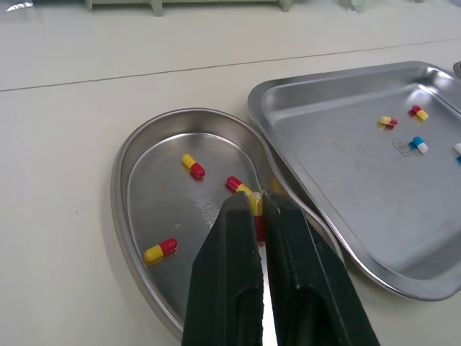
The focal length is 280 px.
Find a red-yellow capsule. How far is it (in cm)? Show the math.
Position in the image: (255, 198)
Opposite edges: (254, 192), (264, 242)
Size in pixels = √((264 − 254)² + (242 − 192)²) = 51 px
Actual size ≈ 1.8 cm
Depth = focal length × actual size / size in pixels = 280 × 1.8 / 51 = 9.9 cm
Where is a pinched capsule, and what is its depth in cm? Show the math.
Position in the image: (197, 171)
Opposite edges: (183, 155), (203, 177)
Size in pixels = √((203 − 183)² + (177 − 155)²) = 30 px
Actual size ≈ 2.2 cm
Depth = focal length × actual size / size in pixels = 280 × 2.2 / 30 = 20.5 cm
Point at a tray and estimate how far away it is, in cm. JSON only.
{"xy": [390, 202], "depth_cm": 23.1}
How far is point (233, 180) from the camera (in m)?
0.201
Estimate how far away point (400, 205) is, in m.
0.231
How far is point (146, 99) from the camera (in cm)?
24.2
